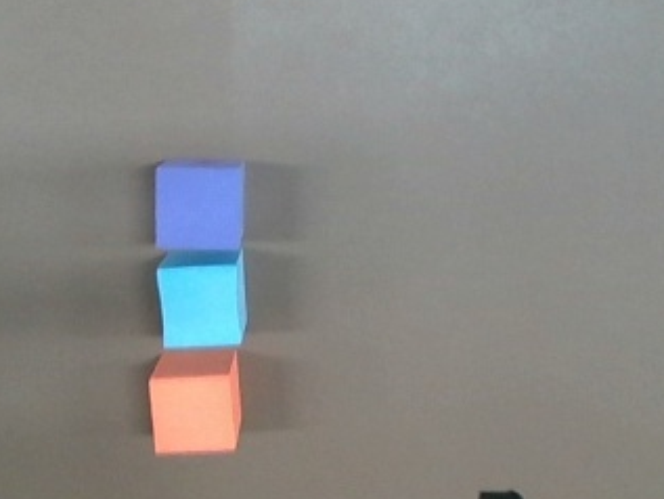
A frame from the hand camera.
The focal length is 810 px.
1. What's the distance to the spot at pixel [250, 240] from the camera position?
65.8cm
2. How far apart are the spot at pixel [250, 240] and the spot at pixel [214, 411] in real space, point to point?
13.8cm
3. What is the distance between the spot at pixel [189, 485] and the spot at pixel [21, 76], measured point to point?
37.1cm
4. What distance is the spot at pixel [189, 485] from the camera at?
70.9cm
